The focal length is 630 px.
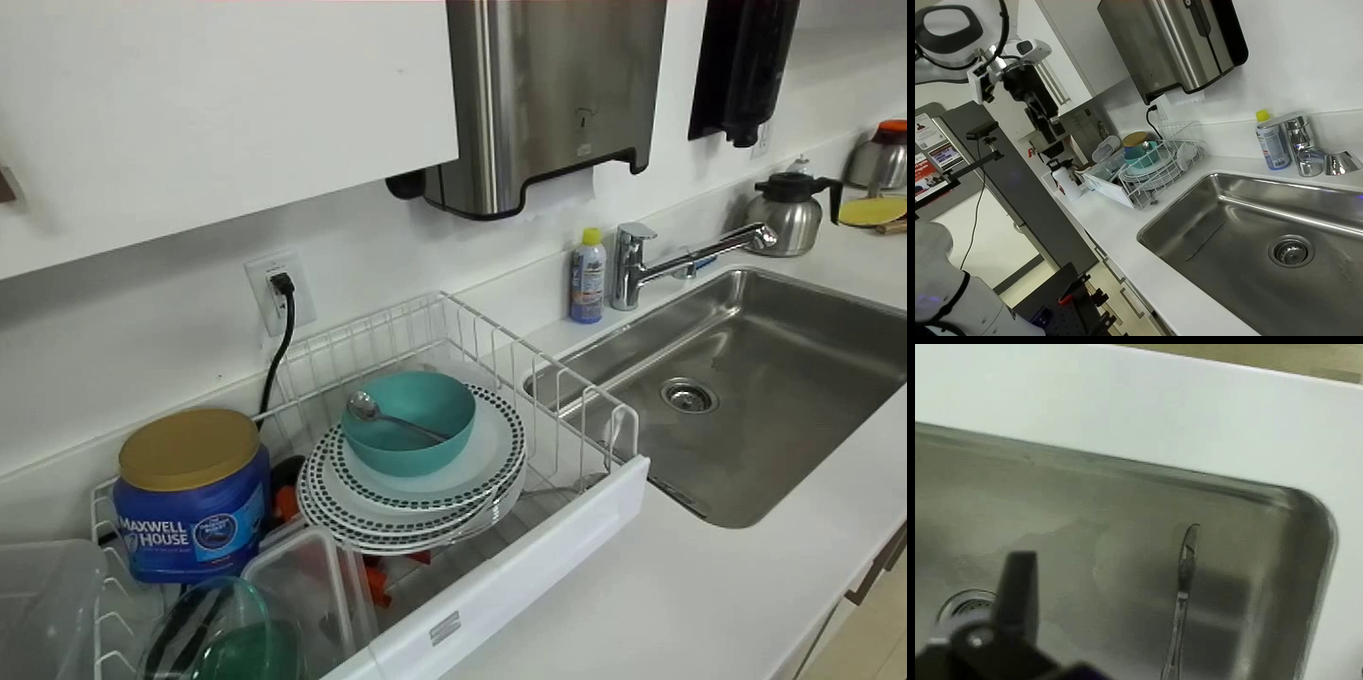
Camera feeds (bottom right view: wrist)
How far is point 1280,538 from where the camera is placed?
2.418 feet

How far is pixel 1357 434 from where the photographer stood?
574 mm

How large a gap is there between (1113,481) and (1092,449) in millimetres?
155

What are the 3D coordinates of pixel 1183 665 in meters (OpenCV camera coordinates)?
(0.055, 0.195, 0.812)

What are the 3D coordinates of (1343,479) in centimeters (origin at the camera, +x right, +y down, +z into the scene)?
(18.3, -3.0, 58.7)

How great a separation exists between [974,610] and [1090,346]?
407 millimetres

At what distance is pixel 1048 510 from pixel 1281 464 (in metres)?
0.300

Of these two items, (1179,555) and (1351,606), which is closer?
(1351,606)

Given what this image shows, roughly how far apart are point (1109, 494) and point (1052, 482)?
0.235ft

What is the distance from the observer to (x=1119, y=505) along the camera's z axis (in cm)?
74.5

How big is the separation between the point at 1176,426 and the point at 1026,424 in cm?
13.8

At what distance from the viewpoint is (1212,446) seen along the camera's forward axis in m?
0.578

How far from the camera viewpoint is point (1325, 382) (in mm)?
561

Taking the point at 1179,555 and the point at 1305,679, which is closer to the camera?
the point at 1305,679

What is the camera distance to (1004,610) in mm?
125

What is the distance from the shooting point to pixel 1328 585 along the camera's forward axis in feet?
2.042

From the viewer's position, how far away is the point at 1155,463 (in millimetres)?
583

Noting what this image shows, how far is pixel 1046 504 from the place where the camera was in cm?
75.7

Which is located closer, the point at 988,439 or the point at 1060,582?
the point at 988,439

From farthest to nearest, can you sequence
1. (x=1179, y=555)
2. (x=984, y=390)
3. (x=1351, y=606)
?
(x=1179, y=555) → (x=1351, y=606) → (x=984, y=390)

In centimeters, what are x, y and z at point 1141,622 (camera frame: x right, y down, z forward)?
(0.2, 14.0, 79.9)

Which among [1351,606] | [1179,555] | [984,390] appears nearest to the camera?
[984,390]

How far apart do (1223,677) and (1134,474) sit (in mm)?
291
